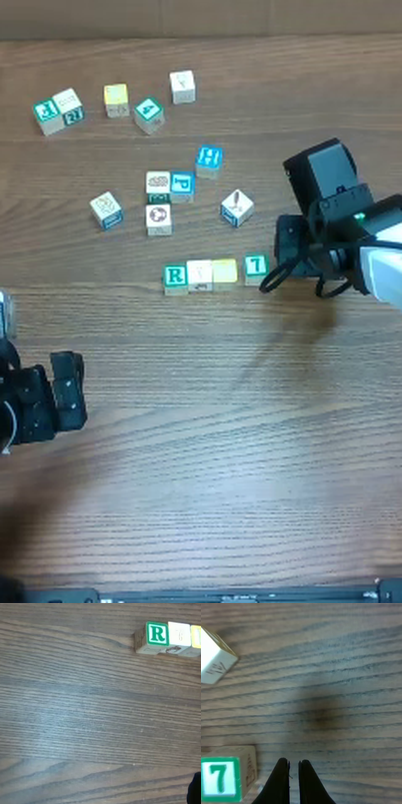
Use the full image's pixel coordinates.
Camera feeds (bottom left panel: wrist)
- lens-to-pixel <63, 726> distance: 28.3 cm
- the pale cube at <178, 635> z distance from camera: 31.9 cm
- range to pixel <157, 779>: 31.1 cm
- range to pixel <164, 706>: 33.1 cm
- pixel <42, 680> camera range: 28.3 cm
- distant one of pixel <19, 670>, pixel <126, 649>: pixel <126, 649>
